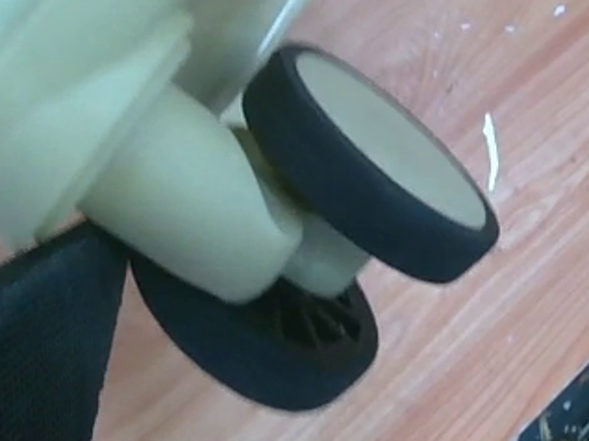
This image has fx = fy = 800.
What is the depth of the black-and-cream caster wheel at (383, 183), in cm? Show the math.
True size ≈ 4.8 cm
Edges: (262, 71), (473, 266)
Size in pixels = √((473 - 262)² + (266 - 71)²) = 287 px
Distance from the camera = focal length × true size / size in pixels = 800 × 4.8 / 287 = 13.4 cm
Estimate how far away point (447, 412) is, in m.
0.35
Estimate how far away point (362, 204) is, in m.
0.13
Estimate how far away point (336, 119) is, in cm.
12.7
